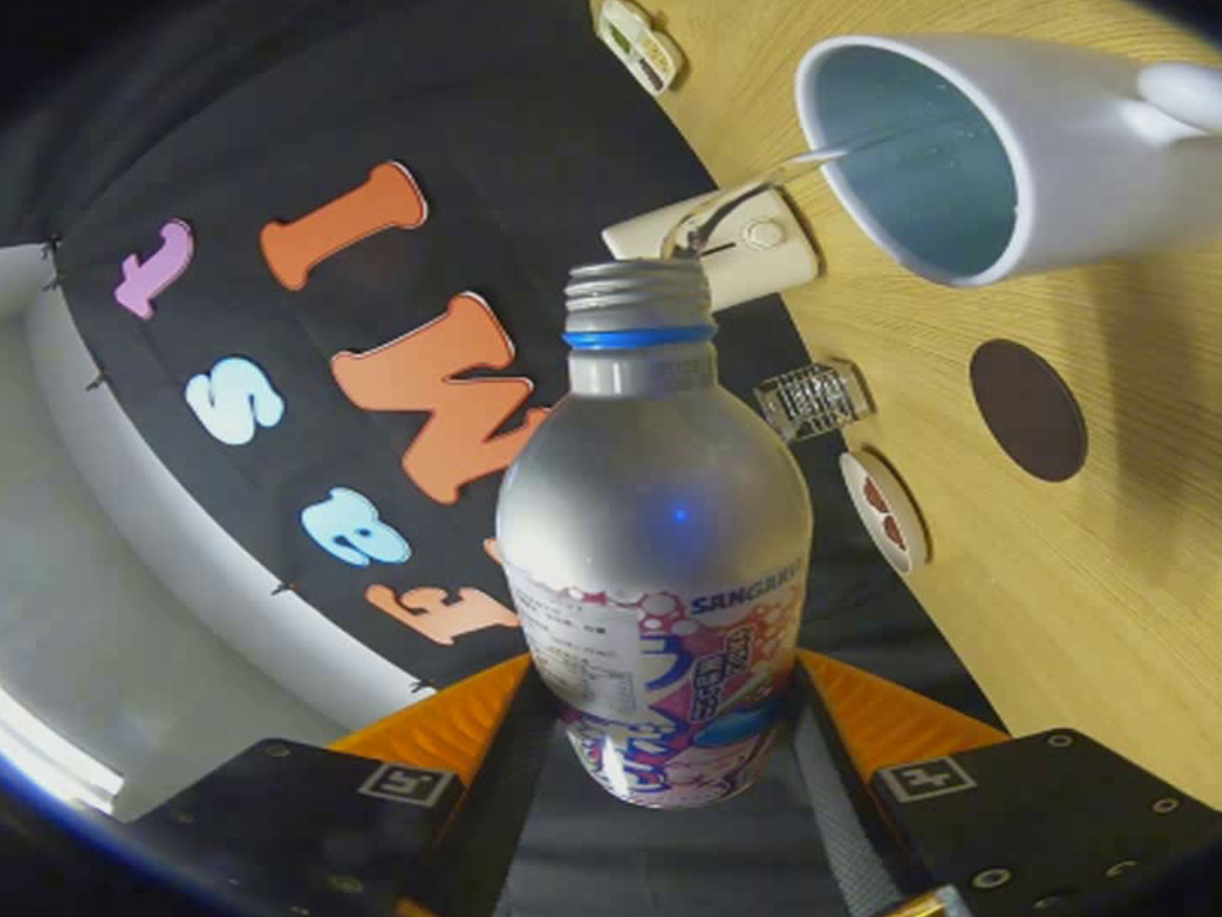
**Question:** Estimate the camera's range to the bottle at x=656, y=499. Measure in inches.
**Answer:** ~3.7 inches.

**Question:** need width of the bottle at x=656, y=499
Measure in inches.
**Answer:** ~2.4 inches.

